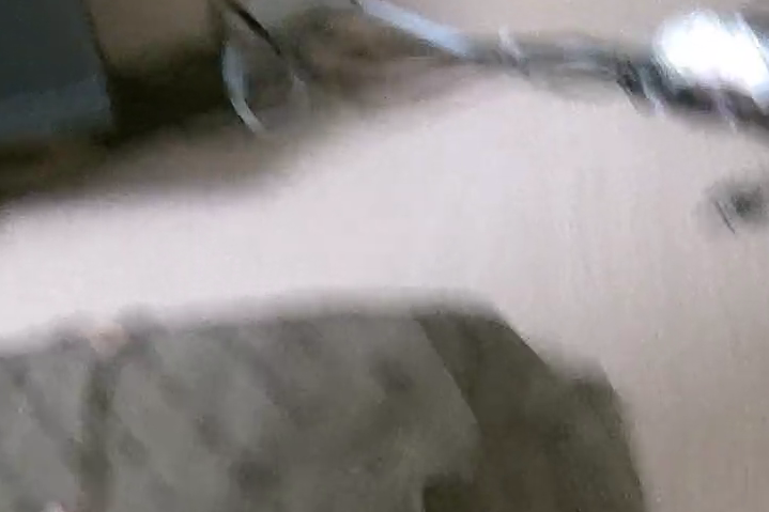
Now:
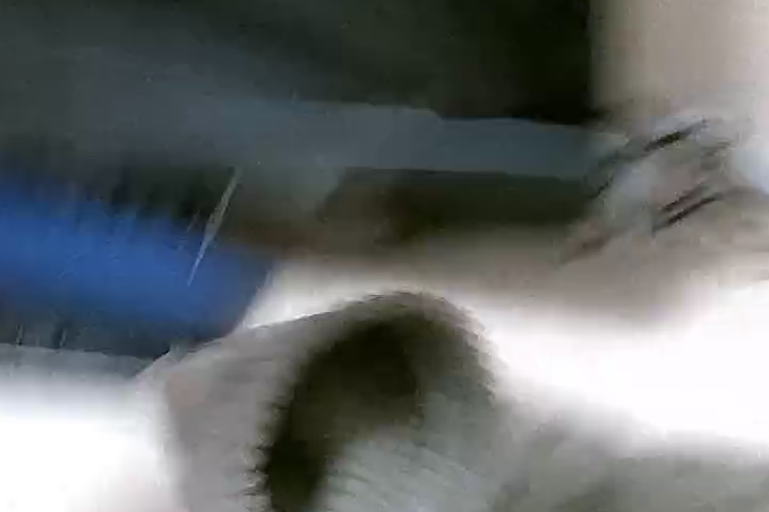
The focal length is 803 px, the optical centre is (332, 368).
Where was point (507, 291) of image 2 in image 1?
[134, 185]
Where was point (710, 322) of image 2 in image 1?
[278, 176]
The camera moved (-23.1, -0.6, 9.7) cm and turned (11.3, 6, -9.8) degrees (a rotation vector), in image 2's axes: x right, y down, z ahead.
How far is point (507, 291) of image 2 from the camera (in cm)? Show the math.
In image 1: (134, 185)
Lens distortion: too large to triangulate
Estimated depth ≈ 35.6 cm
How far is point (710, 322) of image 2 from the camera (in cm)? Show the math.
In image 1: (278, 176)
Lens distortion: too large to triangulate
Estimated depth ≈ 32.9 cm
